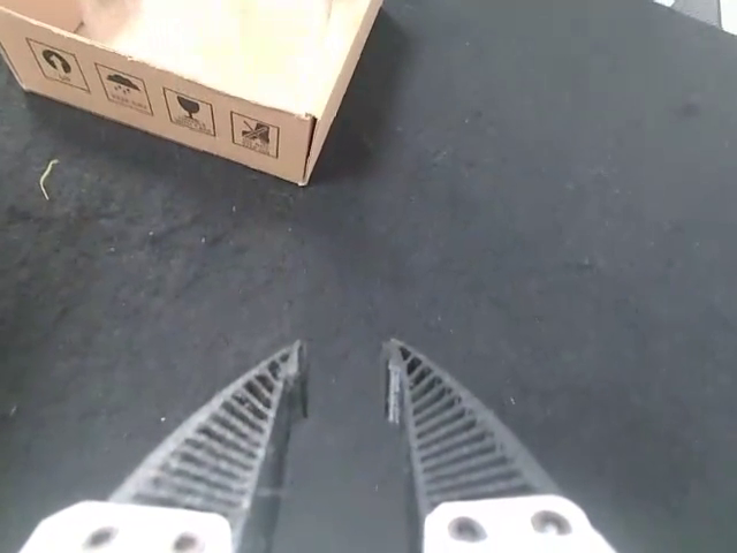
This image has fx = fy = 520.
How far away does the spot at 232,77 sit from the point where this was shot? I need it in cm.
27.4 centimeters
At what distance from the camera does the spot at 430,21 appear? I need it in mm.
315 millimeters
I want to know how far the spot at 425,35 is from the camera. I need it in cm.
31.0 centimeters
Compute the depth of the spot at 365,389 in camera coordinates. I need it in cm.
22.4 centimeters
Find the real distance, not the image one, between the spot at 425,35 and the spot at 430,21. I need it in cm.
1.2 centimeters
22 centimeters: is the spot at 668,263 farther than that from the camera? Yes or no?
yes
